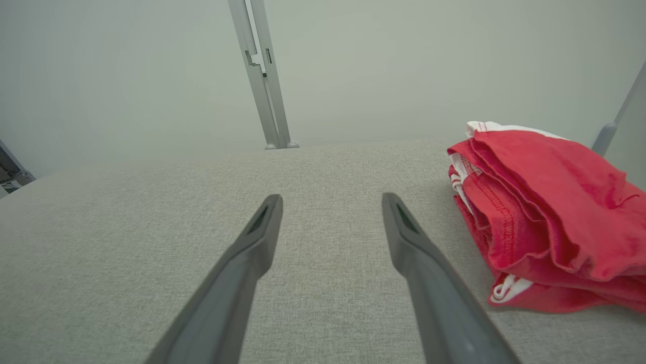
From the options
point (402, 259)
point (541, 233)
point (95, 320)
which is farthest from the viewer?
point (95, 320)

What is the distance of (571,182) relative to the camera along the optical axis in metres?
0.190

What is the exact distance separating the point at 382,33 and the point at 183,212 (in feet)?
1.893

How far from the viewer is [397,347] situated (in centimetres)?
17.5

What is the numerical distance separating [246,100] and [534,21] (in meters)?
0.741

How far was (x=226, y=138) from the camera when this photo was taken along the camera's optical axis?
0.782 m

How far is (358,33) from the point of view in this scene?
59.5 cm

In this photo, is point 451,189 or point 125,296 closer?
point 125,296

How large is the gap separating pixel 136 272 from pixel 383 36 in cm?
65.3

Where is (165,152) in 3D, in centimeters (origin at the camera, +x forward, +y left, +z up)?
(83.0, 51.9, 9.5)

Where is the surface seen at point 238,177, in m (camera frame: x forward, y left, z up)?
(0.376, 0.124, 0.005)

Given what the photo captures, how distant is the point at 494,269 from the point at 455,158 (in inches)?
4.42

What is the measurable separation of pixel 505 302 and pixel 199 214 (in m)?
0.320

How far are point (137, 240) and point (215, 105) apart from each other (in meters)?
0.535

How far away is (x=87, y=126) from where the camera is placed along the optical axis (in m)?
0.797

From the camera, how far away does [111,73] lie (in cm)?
69.2

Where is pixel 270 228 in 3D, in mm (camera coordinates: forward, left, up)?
(90, 18, -17)

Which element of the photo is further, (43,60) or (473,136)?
(43,60)

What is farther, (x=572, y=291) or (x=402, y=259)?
(x=572, y=291)

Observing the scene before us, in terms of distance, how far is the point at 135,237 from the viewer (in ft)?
0.954

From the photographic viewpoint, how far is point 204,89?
701 mm

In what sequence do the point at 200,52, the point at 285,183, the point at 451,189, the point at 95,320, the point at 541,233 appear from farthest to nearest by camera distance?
the point at 200,52, the point at 285,183, the point at 451,189, the point at 95,320, the point at 541,233

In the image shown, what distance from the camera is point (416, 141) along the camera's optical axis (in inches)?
17.33
